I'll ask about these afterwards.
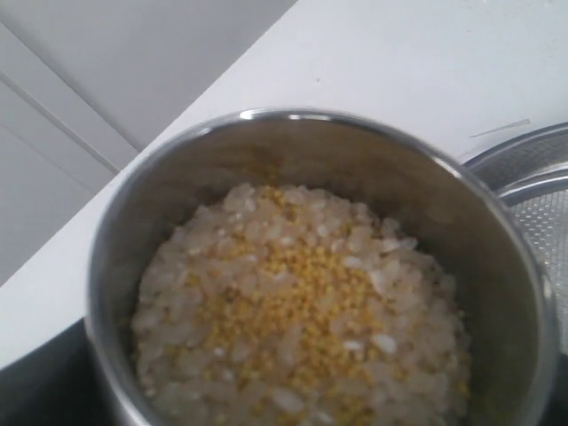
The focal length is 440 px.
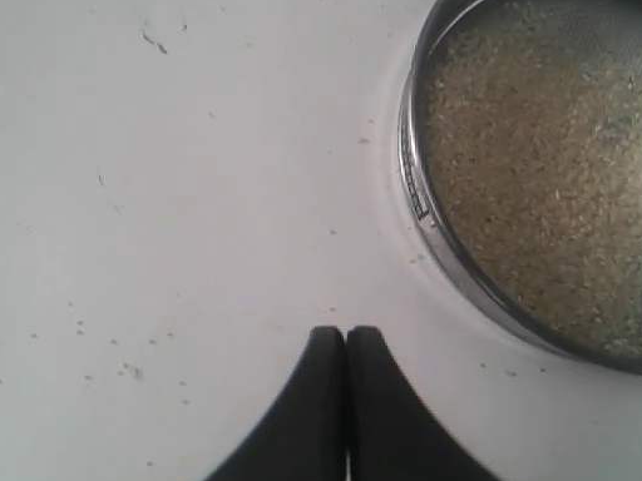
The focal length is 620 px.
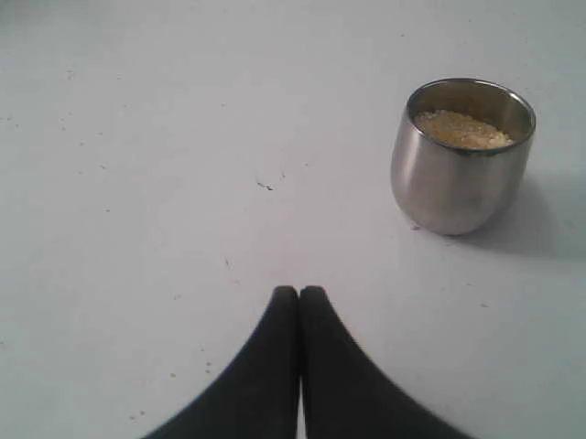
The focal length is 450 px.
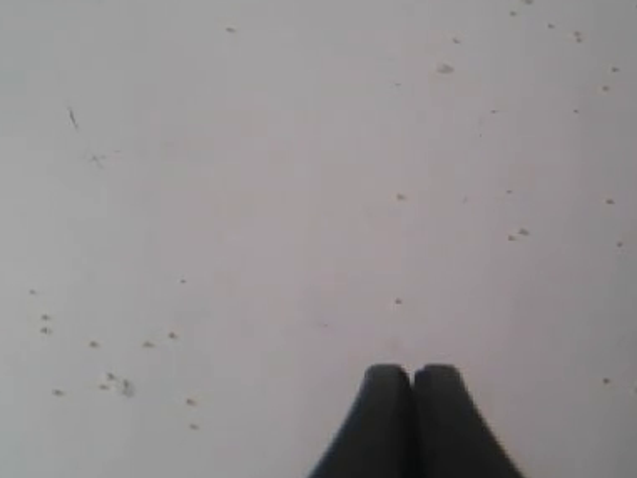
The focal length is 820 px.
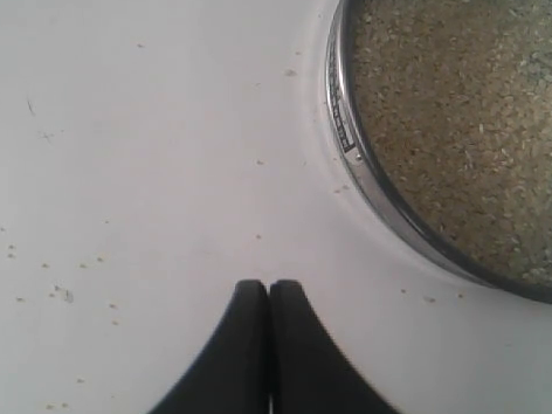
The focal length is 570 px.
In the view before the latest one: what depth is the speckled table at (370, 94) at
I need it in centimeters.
27.1
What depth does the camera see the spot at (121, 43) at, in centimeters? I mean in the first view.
77.8
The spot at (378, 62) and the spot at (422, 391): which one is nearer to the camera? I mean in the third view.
spot at (422, 391)
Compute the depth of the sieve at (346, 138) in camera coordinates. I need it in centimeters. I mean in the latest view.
24.7
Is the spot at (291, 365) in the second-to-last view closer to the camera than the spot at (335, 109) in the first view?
yes
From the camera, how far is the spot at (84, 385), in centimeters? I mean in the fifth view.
24.1
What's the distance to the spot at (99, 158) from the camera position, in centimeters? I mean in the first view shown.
86.2
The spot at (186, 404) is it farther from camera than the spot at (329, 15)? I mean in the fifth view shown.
no
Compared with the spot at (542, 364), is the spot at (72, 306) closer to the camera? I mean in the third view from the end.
no
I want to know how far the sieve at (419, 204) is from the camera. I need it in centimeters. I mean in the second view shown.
26.1
